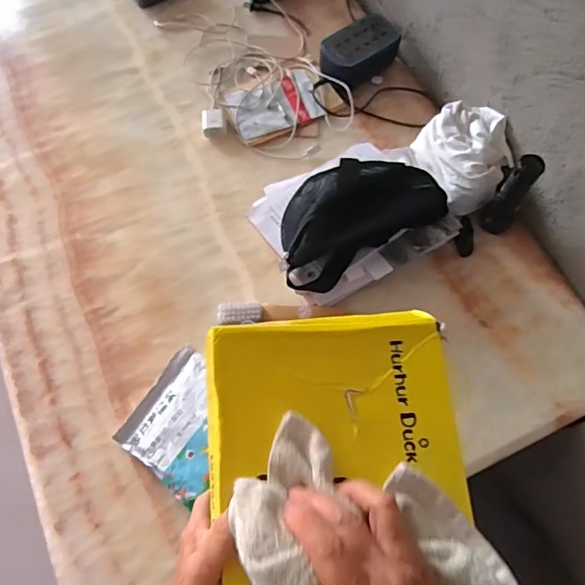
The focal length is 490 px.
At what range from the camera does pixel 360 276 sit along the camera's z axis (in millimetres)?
768

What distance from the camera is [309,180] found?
817mm

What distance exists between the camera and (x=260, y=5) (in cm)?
105.0

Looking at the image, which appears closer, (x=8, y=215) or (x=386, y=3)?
(x=8, y=215)

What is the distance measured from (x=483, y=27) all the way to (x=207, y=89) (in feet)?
1.671

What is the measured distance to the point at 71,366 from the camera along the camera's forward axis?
76.1 cm

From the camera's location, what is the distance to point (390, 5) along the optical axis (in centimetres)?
99.7

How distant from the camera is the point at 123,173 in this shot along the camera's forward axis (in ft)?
3.073

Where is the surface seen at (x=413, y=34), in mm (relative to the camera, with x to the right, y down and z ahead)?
(238, -507, 968)

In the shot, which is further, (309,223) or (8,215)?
(8,215)

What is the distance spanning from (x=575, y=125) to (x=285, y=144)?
0.474m

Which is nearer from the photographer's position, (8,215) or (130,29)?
(8,215)

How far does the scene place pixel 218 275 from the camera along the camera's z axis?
80.3cm

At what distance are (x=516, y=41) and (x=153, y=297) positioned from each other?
677 mm

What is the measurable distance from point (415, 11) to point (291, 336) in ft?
2.732

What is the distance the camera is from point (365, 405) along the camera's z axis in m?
0.369

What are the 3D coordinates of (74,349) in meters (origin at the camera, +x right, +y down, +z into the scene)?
(-0.345, 0.090, 0.776)

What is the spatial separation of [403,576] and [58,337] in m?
0.675

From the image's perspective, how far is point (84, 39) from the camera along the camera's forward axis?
1011 mm

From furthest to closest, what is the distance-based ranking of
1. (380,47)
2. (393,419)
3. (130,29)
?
(130,29)
(380,47)
(393,419)

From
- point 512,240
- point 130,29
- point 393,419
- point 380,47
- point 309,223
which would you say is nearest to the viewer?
point 393,419

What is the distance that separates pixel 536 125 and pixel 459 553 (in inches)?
26.24

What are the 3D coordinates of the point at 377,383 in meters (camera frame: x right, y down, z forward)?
(0.066, 0.071, 0.375)
